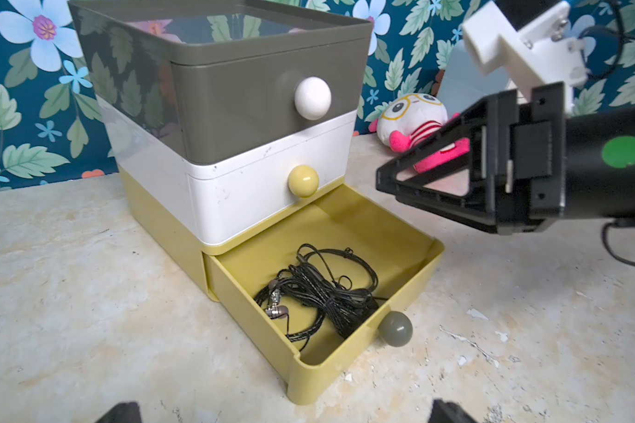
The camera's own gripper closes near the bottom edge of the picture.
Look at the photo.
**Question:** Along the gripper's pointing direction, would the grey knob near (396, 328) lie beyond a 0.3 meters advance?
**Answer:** No

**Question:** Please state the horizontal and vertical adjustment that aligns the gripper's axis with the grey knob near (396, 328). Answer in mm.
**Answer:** Right: 88 millimeters, down: 89 millimeters

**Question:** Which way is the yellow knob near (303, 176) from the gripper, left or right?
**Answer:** Right

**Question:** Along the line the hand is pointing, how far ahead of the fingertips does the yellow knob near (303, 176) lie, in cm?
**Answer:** 21.2 centimeters

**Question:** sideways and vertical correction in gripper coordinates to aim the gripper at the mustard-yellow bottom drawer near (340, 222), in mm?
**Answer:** Right: 64 millimeters, down: 70 millimeters

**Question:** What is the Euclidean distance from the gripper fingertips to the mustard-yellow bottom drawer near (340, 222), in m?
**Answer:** 0.317 meters

